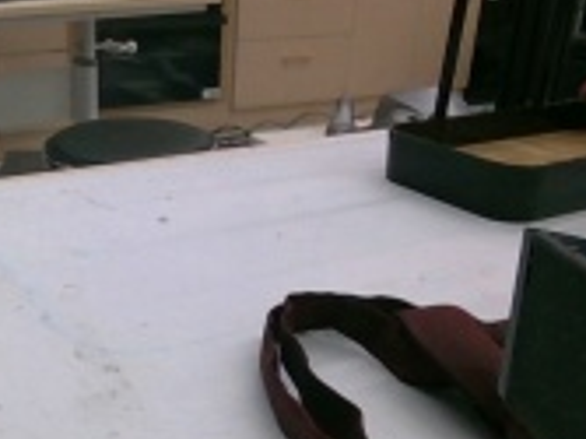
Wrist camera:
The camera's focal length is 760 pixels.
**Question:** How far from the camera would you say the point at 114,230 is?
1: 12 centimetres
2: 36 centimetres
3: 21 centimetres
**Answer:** 2

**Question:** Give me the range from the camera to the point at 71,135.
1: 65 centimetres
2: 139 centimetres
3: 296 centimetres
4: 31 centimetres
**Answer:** 2

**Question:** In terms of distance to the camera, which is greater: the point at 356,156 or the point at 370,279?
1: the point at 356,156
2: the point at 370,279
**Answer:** 1

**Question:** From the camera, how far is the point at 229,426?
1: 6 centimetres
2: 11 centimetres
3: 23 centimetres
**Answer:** 3

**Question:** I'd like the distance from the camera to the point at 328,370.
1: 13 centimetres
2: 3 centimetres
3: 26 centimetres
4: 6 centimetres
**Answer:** 3

